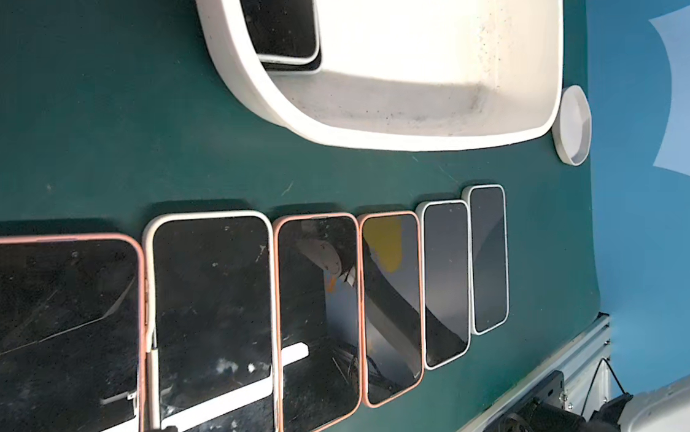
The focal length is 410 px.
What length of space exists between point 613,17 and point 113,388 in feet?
2.469

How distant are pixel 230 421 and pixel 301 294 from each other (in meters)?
0.083

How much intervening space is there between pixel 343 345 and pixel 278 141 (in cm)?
15.2

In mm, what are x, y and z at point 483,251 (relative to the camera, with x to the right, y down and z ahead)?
(153, 36, 443)

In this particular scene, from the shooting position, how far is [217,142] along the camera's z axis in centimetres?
26.3

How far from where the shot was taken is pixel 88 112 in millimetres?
222

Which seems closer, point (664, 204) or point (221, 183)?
point (221, 183)

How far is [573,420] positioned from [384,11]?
470mm

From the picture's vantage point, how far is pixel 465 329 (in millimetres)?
426

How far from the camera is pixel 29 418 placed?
0.212 meters

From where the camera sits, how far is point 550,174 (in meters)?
0.542

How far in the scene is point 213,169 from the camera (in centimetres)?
26.2

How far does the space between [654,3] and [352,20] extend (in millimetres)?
537

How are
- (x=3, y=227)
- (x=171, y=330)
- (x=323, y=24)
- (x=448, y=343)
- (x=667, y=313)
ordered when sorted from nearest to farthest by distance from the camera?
(x=3, y=227)
(x=171, y=330)
(x=323, y=24)
(x=448, y=343)
(x=667, y=313)

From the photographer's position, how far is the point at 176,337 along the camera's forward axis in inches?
9.79

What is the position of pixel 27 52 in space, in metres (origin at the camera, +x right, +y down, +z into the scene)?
(-0.148, -0.073, 0.206)

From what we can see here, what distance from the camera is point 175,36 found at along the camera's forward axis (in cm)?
24.4

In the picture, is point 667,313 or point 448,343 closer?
point 448,343

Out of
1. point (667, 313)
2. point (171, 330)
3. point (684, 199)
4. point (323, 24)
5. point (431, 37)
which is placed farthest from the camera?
point (667, 313)

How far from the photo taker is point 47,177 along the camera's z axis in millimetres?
214

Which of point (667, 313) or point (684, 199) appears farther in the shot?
point (667, 313)

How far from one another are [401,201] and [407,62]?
116mm

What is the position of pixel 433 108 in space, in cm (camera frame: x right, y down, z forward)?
(8.6, -9.6, 38.1)
